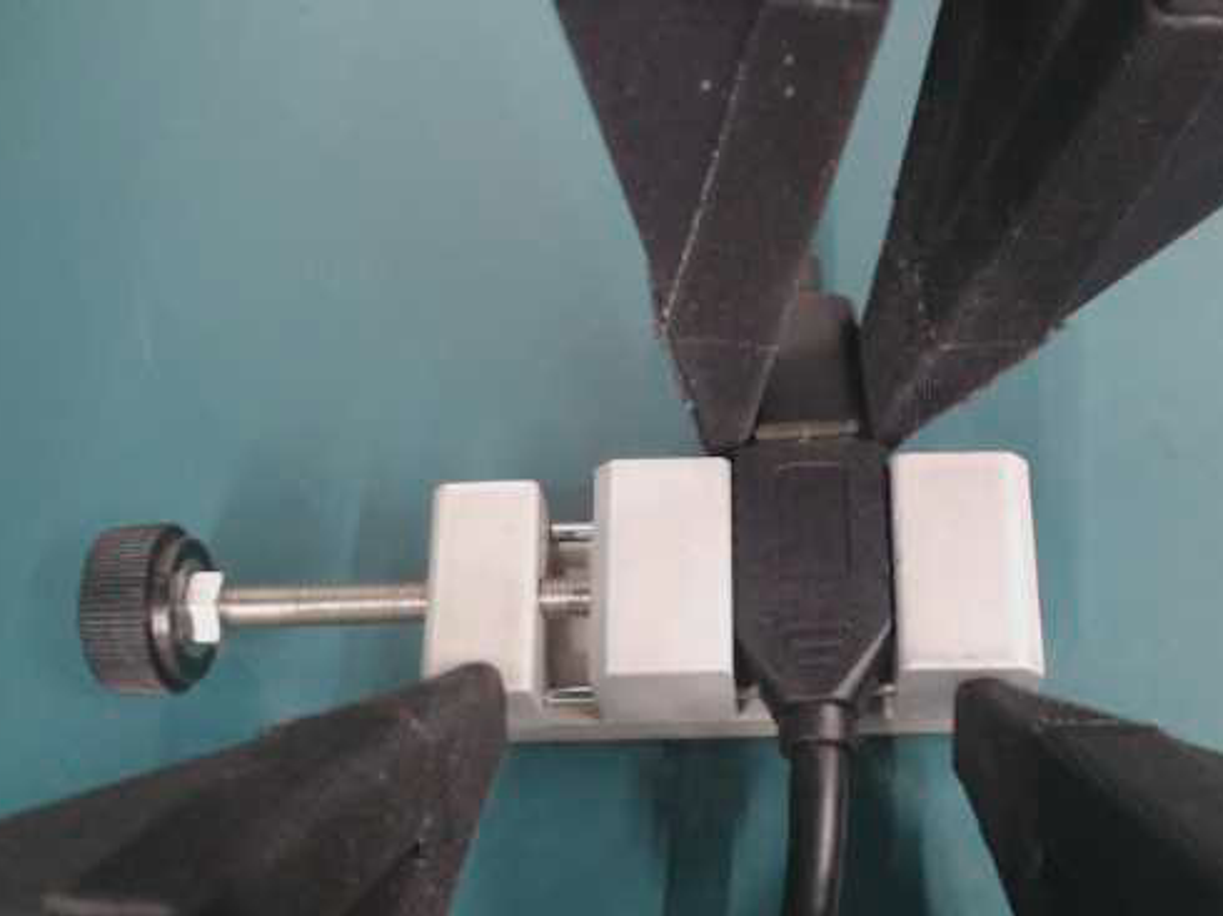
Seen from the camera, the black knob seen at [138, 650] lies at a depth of 171 millimetres.
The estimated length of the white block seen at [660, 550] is 28 millimetres.
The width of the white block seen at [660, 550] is 14 millimetres.
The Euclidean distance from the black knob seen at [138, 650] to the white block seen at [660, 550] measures 57 millimetres.
